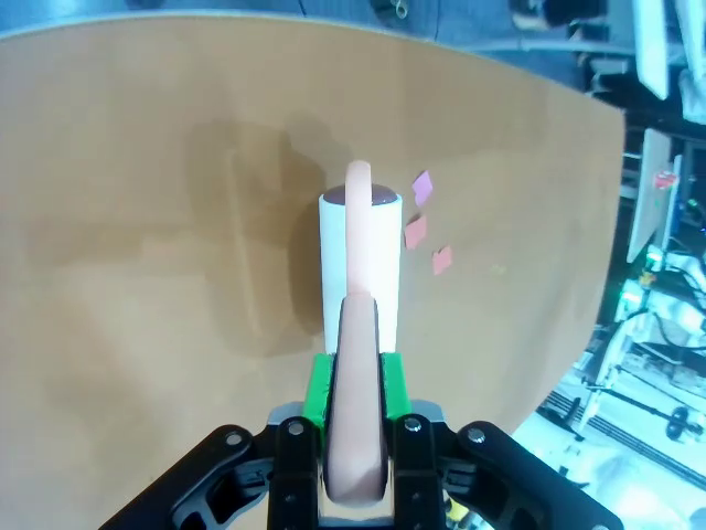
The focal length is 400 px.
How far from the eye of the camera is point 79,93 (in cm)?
13.2

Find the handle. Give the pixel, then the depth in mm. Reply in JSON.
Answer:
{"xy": [356, 409], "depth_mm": 114}

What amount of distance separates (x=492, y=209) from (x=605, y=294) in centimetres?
167.6

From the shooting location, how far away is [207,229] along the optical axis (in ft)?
0.63

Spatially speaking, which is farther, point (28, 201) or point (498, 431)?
point (28, 201)

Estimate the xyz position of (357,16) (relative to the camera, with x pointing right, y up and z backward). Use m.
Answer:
(0.018, 0.755, -1.020)

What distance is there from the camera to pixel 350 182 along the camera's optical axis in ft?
0.54

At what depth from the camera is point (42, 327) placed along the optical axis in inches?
5.74

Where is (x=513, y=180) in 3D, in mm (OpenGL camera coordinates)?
(169, 95, -388)

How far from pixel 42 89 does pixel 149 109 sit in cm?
5.3

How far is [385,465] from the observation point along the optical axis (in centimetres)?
10.2

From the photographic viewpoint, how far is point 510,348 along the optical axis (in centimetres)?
50.4

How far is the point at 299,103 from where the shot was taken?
207mm

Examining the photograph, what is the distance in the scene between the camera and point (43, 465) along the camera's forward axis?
15.3 centimetres

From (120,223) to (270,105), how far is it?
97 mm

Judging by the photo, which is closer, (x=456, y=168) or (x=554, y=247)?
(x=456, y=168)

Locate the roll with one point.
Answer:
(385, 263)

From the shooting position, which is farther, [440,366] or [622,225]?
[622,225]

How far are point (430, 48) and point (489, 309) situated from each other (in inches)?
11.03
